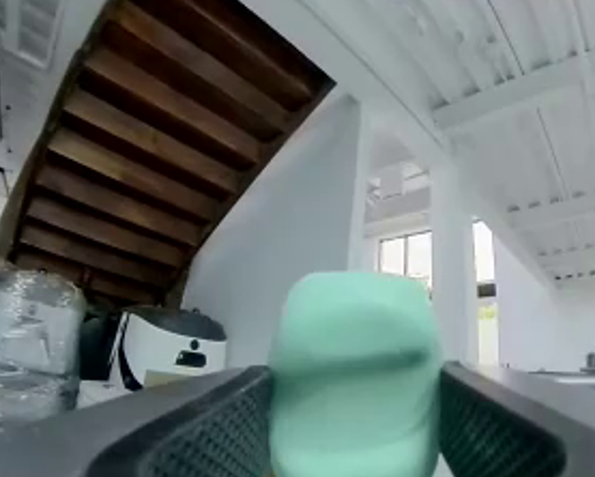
From the lens, the spot at pixel <501, 142> is about 7 feet away.
The estimated depth of the spot at pixel <185, 145> from the camera is 7 feet.
Of the spot at pixel <497, 87> and the soap at <351, 392>, the shallower in depth is the soap at <351, 392>.
The depth of the spot at pixel <127, 368> is 5 feet.
